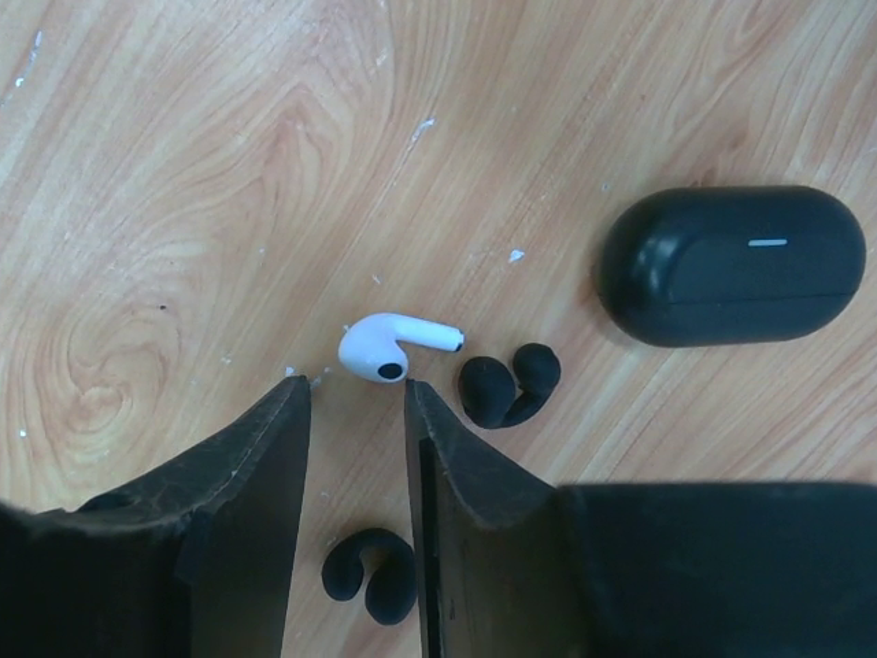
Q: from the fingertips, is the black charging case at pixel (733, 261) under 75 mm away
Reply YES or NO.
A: NO
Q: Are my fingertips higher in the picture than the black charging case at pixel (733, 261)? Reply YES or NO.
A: NO
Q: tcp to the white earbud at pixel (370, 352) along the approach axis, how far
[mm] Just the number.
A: 7
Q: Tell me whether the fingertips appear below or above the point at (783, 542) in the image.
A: above
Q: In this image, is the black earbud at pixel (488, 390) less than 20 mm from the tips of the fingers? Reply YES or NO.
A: NO
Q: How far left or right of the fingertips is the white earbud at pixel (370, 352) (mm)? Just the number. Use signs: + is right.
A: 4
